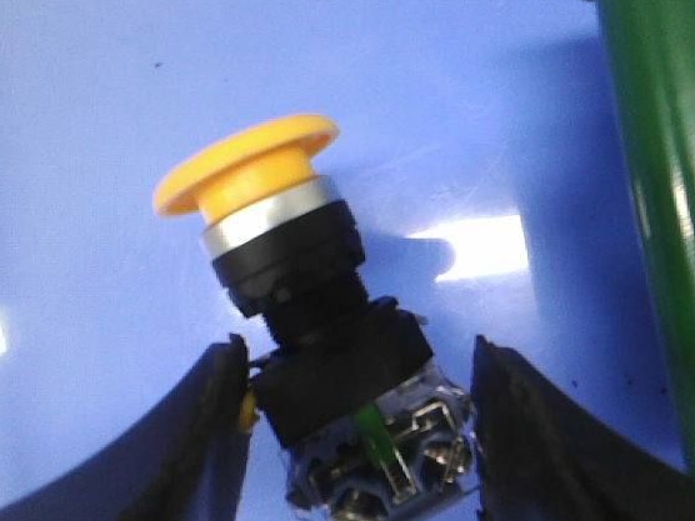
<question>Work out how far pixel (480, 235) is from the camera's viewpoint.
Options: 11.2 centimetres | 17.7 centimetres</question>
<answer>17.7 centimetres</answer>
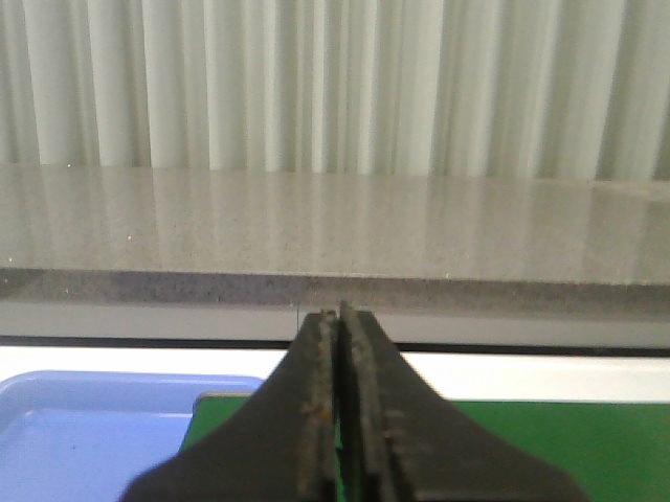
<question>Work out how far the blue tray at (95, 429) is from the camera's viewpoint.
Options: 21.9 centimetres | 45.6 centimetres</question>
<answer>45.6 centimetres</answer>
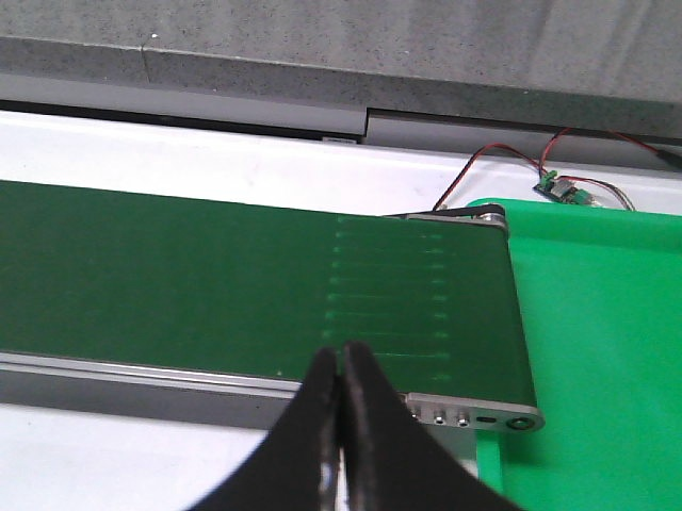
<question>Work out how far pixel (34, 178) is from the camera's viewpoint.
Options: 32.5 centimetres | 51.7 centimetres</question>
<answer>51.7 centimetres</answer>
